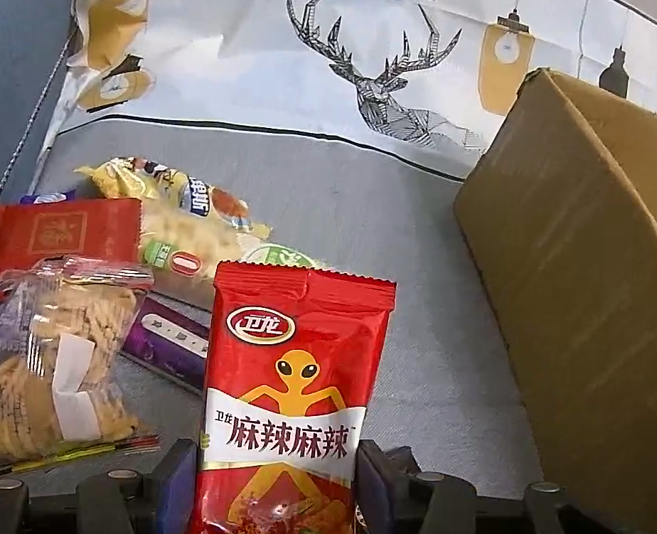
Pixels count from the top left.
distance from camera to pixel (x=564, y=251)?
Answer:
10.7 inches.
distance from camera to pixel (x=38, y=520)?
Answer:
3.0 inches.
distance from camera to pixel (x=411, y=226)?
Answer:
14.0 inches.
distance from camera to pixel (x=89, y=18)?
Answer:
14.4 inches.
distance from camera to pixel (x=645, y=473)?
Answer:
7.6 inches.
